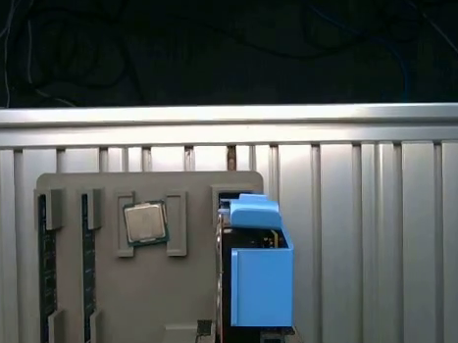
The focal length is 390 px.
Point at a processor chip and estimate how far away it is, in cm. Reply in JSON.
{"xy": [146, 226], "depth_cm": 34.5}
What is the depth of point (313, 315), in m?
0.370
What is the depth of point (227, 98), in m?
1.209
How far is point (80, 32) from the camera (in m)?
1.187
